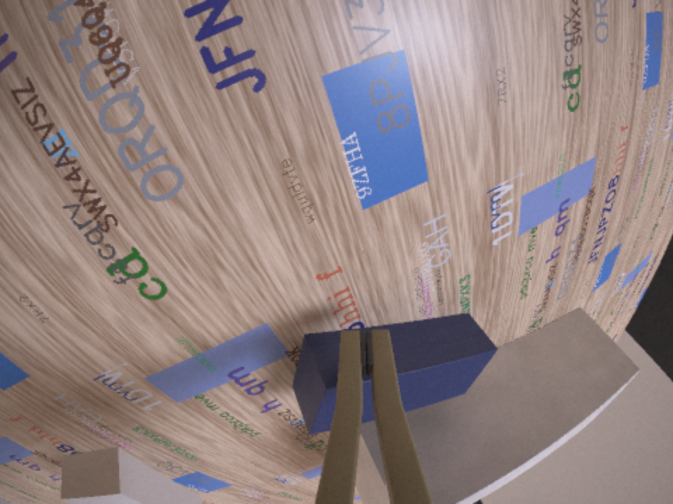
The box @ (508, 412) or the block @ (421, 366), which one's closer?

block

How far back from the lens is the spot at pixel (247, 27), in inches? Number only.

2.9

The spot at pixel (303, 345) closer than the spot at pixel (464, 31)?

no

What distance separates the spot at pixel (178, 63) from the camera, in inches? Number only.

2.9

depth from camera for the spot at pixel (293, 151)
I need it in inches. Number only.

3.9

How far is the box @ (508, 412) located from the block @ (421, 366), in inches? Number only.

3.9

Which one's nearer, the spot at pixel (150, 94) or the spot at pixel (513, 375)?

spot at pixel (150, 94)

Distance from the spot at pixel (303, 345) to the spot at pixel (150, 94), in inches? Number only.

4.5

